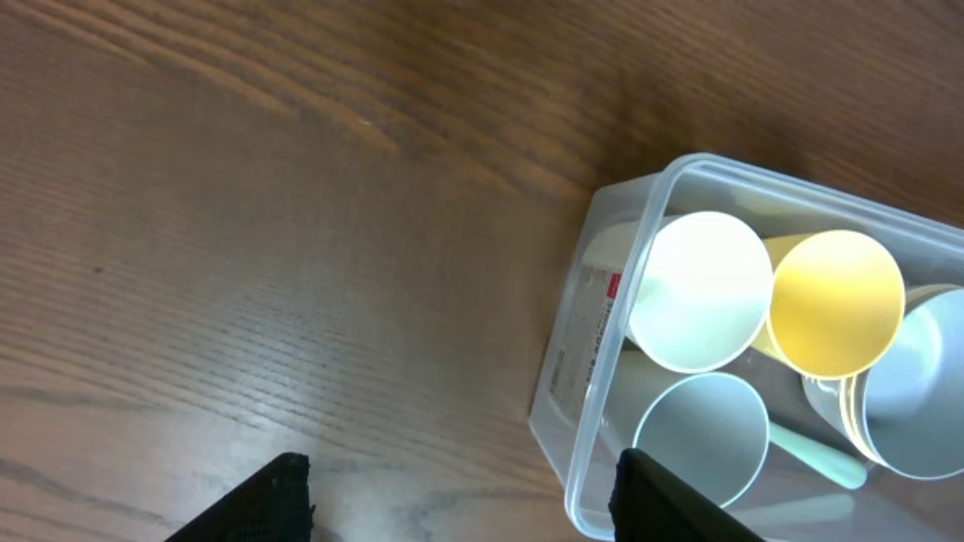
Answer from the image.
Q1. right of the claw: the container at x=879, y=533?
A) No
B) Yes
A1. B

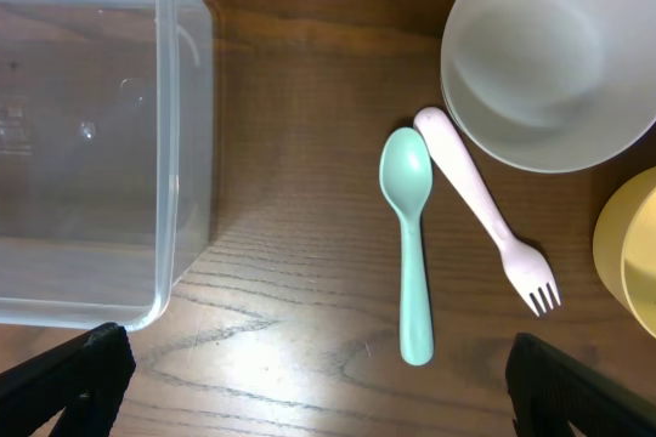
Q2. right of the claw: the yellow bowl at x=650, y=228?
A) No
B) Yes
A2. B

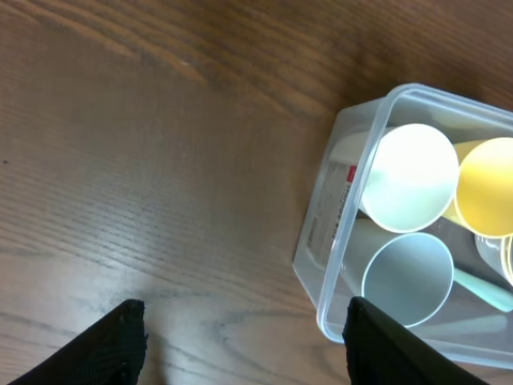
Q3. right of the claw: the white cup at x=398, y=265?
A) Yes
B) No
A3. A

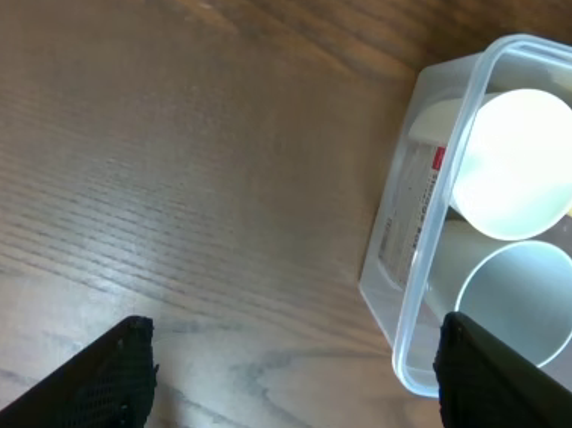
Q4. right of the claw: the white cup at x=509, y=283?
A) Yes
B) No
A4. A

